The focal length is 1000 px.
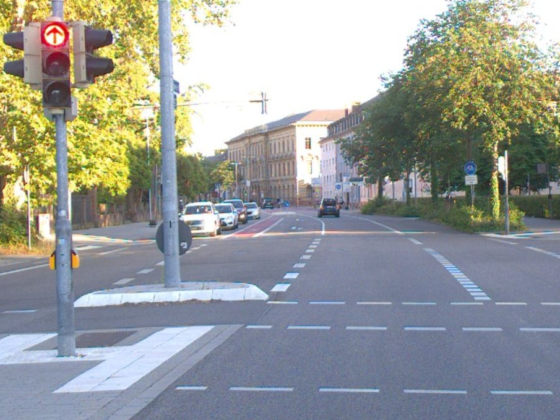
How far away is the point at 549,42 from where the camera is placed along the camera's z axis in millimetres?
40872

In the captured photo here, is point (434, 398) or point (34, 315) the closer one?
point (434, 398)

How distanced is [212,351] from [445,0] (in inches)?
1628

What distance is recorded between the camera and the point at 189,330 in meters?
11.9

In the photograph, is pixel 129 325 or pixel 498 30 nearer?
pixel 129 325

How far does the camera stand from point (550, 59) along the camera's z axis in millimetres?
41770

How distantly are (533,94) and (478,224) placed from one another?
9526mm

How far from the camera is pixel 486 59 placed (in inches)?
1590

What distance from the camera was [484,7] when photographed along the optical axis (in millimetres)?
42192

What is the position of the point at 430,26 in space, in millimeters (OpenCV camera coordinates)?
(7567, -8816, 49577)

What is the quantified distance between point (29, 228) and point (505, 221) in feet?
64.6

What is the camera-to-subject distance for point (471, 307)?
46.4 feet

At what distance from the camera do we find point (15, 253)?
37027 mm

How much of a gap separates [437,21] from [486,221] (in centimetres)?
1148

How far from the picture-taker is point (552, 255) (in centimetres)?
2541

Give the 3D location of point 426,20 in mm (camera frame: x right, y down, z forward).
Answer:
(7416, -9230, 50247)

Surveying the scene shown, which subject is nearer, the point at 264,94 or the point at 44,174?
the point at 44,174

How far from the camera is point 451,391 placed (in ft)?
26.1

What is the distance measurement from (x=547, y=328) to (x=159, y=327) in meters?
4.68

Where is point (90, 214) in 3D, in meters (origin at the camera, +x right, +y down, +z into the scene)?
(-11.82, 0.29, 64.84)

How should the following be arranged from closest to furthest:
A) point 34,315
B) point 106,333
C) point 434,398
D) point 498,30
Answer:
1. point 434,398
2. point 106,333
3. point 34,315
4. point 498,30

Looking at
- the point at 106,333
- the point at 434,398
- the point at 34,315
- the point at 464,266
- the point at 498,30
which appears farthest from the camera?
the point at 498,30

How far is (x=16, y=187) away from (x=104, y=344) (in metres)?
28.4
